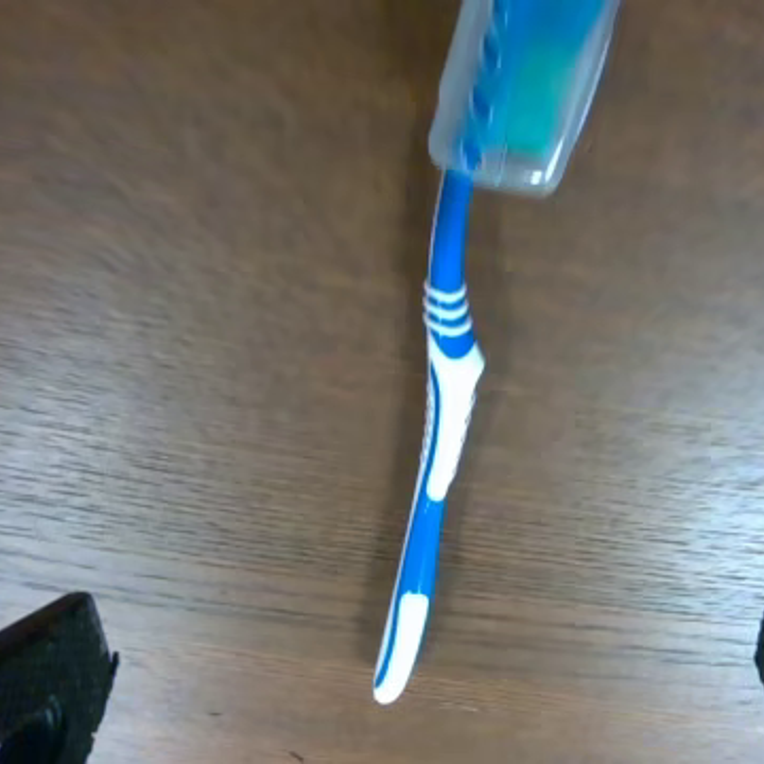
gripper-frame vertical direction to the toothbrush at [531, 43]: up
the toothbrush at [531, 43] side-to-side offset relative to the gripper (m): right by 0.014
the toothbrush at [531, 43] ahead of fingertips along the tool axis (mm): 44
